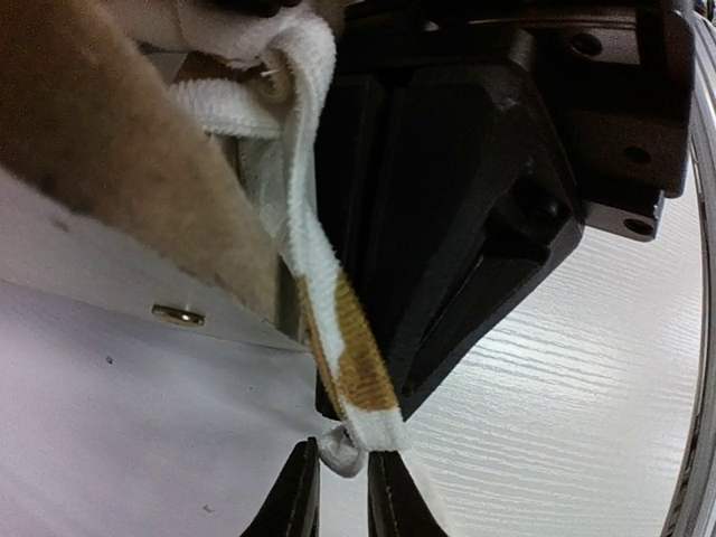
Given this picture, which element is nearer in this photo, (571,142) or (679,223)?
(571,142)

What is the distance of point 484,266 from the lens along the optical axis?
94 millimetres

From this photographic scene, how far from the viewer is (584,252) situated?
184 mm

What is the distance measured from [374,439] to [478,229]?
0.163ft

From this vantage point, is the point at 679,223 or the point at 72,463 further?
the point at 679,223

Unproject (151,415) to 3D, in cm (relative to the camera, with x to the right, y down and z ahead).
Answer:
(-9.6, 7.5, 16.0)

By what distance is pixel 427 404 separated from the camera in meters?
0.163

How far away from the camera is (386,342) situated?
0.070 meters

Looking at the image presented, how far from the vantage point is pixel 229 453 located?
0.156 metres

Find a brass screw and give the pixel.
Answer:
[180,317]

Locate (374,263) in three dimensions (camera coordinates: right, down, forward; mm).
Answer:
(5, 0, 70)

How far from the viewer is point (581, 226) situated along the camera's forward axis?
87 millimetres

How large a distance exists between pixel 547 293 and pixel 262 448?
159mm

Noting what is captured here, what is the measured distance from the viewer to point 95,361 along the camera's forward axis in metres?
0.166

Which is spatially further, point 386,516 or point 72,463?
point 72,463

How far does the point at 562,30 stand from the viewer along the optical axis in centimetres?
5.0

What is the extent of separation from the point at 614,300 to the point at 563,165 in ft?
0.512

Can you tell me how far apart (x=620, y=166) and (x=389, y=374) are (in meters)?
0.069
